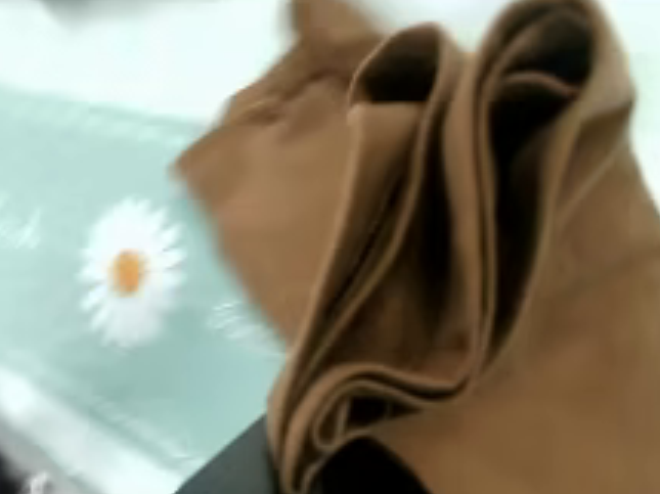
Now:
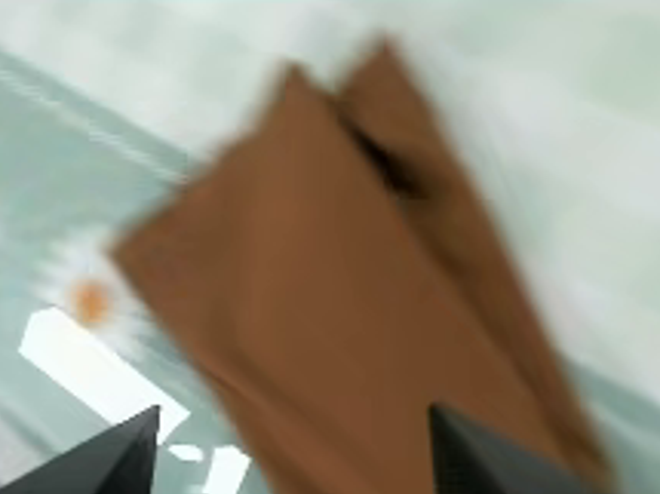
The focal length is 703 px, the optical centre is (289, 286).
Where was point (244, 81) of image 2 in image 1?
[272, 31]
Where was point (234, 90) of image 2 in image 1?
[264, 41]
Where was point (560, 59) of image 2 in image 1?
out of view
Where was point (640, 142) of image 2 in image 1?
out of view
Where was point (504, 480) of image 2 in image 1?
on the gripper
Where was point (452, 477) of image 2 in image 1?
on the gripper
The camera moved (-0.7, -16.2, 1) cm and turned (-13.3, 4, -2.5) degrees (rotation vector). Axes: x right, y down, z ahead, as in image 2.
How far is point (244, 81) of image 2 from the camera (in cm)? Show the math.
Same point in image 1: (272, 31)
Lens distortion: small
Without the rotation = (272, 31) rotated by (13.3, -4, 2.5) degrees = (234, -178)
Parallax in y = -178 - 81 = -259 px
Pixels from centre = -178 - 286 = -464 px
Depth = (focal length * move down - pixels from centre * move ahead) / parallax = (703 * (-16.2) - (-464) * 1) / (-259) = (-11388.6 - (-464)) / (-259) = -10924.6 / (-259) = 42.2 cm
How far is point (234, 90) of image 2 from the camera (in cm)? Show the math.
Same point in image 1: (264, 41)
Lens distortion: small
Without the rotation = (264, 41) rotated by (13.3, -4, 2.5) degrees = (224, -166)
Parallax in y = -166 - 90 = -256 px
Pixels from centre = -166 - 286 = -452 px
Depth = (focal length * move down - pixels from centre * move ahead) / parallax = (703 * (-16.2) - (-452) * 1) / (-256) = (-11388.6 - (-452)) / (-256) = -10936.6 / (-256) = 42.7 cm
